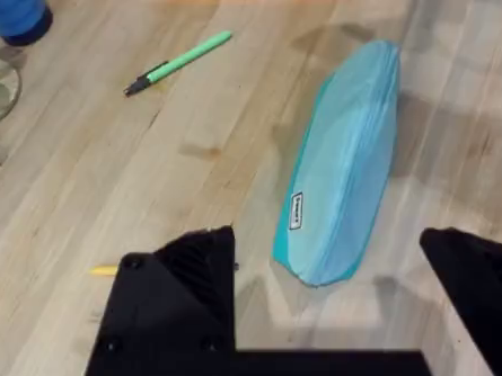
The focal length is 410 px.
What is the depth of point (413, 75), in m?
0.440
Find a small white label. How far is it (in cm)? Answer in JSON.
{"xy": [298, 198], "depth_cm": 35.5}
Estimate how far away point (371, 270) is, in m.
0.373
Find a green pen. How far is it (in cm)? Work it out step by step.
Pixel: (169, 66)
Edge pixels: (124, 92), (229, 31)
Apparent size = √((229 - 124)² + (92 - 31)²) = 121 px
Real size ≈ 14.4 cm
Depth = focal length × real size / apparent size = 410 × 14.4 / 121 = 48.8 cm
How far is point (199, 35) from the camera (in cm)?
50.1
